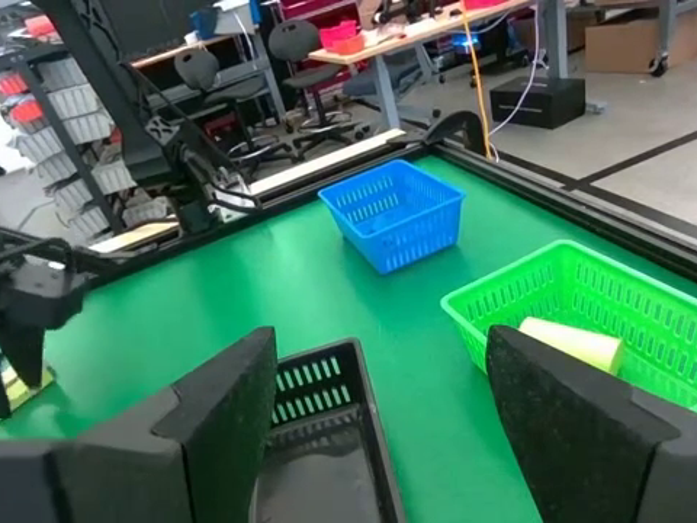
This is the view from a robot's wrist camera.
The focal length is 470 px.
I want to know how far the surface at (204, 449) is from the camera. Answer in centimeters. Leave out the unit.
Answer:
6.3
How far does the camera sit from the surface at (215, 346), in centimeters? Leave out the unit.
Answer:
44.4
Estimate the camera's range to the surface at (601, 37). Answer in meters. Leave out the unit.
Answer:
2.978
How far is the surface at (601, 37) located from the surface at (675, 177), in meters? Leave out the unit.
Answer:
1.517
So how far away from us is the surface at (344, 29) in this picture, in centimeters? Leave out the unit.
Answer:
236.5
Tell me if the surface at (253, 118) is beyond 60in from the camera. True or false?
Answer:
True.
